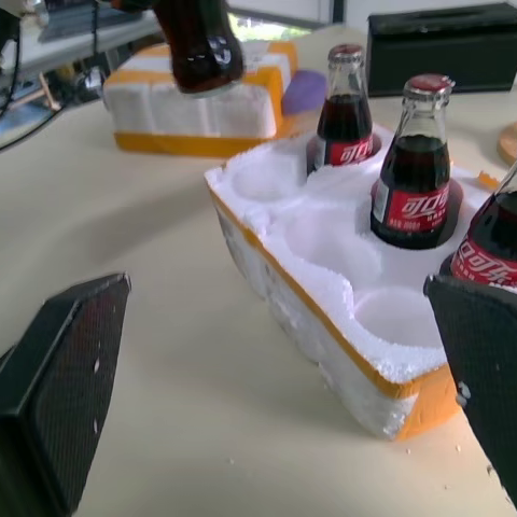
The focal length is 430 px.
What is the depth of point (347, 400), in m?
0.290
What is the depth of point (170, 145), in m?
0.595
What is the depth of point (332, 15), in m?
1.116
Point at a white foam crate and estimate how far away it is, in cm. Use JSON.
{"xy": [341, 290], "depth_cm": 26.3}
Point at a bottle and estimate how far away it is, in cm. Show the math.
Location: (408, 218)
Opposite edges: (403, 247), (432, 74)
Apparent span = sqrt((432 - 403)^2 + (247 - 74)^2) = 175 px
Real span: about 12.0 cm
Distance = focal length * real span / apparent span = 430 * 12.0 / 175 = 29.5 cm
